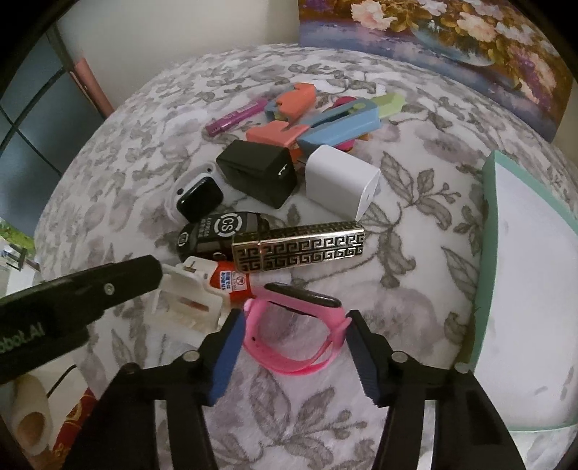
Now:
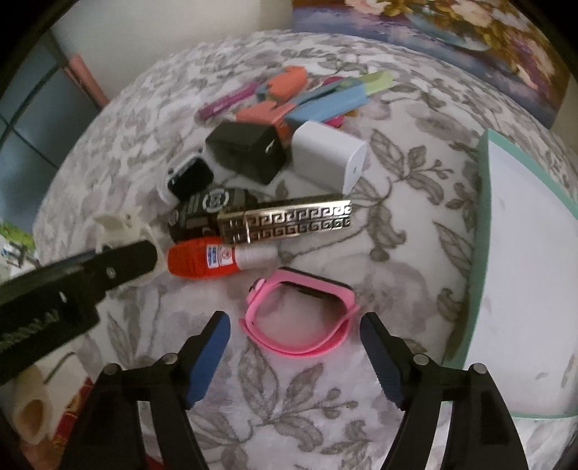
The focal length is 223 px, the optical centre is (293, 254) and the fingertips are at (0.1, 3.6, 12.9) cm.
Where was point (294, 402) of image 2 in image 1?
[305, 424]
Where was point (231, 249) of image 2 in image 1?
[245, 275]
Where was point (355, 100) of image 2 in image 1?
[368, 124]
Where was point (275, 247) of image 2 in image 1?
[289, 274]
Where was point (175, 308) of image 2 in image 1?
[184, 331]
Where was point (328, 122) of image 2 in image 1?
[340, 146]
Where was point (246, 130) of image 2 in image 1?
[258, 152]
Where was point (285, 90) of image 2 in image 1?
[295, 108]
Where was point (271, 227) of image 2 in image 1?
[286, 255]
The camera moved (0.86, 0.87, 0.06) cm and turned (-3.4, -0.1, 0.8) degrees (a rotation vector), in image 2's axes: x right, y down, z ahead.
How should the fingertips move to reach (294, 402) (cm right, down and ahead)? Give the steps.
In image 1: (305, 424)
Lens distortion: too large to triangulate
Depth ≈ 11.5 cm
Right of the camera ≈ 0.1 cm
Down from the camera ≈ 9.1 cm
From the fingertips = (right, down, depth) − fingertips = (0.1, 9.1, 11.5) − (0.1, 3.6, 12.9) = (0.0, 5.5, -1.4) cm
Would the fingertips close on that exact spot? no
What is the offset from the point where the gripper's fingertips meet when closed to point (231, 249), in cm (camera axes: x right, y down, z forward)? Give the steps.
In image 1: (245, 275)
Lens distortion: small
With the camera's turn undone = (245, 275) rotated by (3.4, 0.1, -0.8) degrees = (246, 262)
Shift in x = 246 − 231 = 15 px
Pixels from centre = 246 − 293 = -47 px
Depth = (focal length × move right − pixels from centre × move ahead) ÷ shift = (223 × 0.86 − (-47) × 0.06) ÷ 15 = (191.78 − (-2.82)) ÷ 15 = 194.6 ÷ 15 = 13.0 cm
Right of the camera = (x − centre x) × depth ÷ focal length = (231 − 293) × 13.0 ÷ 223 = -3.6 cm
Down from the camera = (y − centre y) × depth ÷ focal length = (249 − 254) × 13.0 ÷ 223 = -0.3 cm
From the fingertips = (right, down, depth) − fingertips = (-3.6, -0.3, 13.0) − (0.1, 3.6, 12.9) = (-3.7, -3.9, 0.1) cm
Would the fingertips close on that exact spot? no
